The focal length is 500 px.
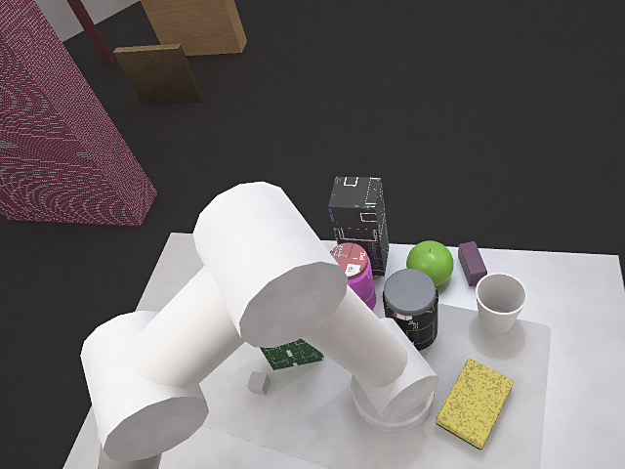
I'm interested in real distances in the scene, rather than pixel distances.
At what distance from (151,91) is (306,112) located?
87.2 cm

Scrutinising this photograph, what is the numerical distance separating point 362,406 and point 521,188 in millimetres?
1414

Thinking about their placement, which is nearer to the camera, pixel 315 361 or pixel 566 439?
pixel 566 439

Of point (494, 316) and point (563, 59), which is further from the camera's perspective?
point (563, 59)

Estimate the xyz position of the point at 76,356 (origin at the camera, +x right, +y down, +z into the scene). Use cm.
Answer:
(-85.9, 44.3, 180.5)

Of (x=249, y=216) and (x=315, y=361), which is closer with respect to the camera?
(x=249, y=216)

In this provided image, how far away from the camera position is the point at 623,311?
811mm

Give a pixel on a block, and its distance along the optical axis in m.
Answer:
[472,263], 0.873 m

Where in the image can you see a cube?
[259, 383]

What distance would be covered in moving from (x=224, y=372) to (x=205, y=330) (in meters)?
0.487

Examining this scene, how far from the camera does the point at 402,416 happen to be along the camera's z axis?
740 millimetres

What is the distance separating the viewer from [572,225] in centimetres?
174.9

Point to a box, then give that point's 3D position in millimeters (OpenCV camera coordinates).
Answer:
(360, 218), at (79, -26, 812)

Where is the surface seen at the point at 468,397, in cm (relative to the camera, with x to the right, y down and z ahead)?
(23.5, 24.5, 74.7)

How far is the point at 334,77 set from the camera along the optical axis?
255.5 centimetres

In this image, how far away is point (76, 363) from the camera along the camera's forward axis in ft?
5.854

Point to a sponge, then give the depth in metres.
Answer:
(475, 403), 0.740 metres

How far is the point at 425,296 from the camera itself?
743mm

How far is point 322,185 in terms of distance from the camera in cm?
210.0

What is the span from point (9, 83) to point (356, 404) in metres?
1.545

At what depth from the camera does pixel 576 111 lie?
6.834 feet
